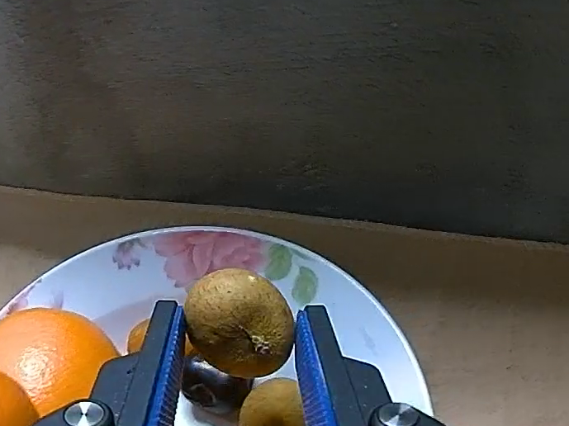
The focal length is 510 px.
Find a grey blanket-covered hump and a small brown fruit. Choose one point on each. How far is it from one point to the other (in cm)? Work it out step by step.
Grey blanket-covered hump: at (494, 2), depth ≈ 12.8 cm
Small brown fruit: at (237, 315), depth ≈ 11.7 cm
Difference in the image plane ≈ 11.3 cm
Depth difference = 12.8 − 11.7 = 1.1 cm
Distance = √(difference in the image plane² + depth difference²) = √(11.3² + 1.1²) = 11.4 cm
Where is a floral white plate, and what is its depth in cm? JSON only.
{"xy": [113, 281], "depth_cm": 20.5}
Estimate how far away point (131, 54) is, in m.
0.179
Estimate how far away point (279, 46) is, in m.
0.162
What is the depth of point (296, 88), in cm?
17.3
